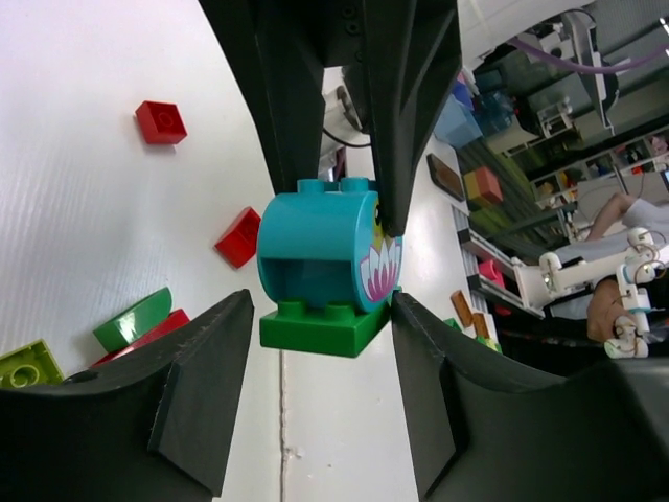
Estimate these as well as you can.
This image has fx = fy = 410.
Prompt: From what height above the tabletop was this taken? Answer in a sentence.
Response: It's 30.6 cm up.

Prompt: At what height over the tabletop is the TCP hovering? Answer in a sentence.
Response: The drop is 20.8 cm.

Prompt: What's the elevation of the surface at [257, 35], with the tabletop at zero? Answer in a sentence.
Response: It's 23.6 cm up.

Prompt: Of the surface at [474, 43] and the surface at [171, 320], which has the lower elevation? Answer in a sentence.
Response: It's the surface at [171, 320].

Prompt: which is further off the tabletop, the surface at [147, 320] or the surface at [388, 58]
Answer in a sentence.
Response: It's the surface at [388, 58].

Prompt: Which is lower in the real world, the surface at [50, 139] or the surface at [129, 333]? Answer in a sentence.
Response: It's the surface at [50, 139].

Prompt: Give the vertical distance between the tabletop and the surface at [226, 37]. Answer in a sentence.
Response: Its height is 22.7 cm.

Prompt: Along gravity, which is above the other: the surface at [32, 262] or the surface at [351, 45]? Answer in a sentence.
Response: It's the surface at [351, 45].

